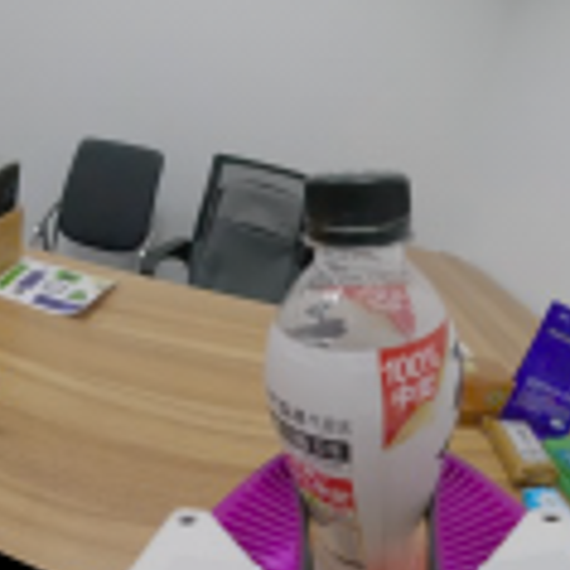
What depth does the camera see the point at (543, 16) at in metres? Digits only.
1.26

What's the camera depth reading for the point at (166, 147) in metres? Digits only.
1.65

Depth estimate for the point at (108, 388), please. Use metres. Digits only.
0.43

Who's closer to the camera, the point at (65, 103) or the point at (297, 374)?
point at (297, 374)

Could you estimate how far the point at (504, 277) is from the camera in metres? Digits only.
1.36

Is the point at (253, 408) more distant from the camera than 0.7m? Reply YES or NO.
NO

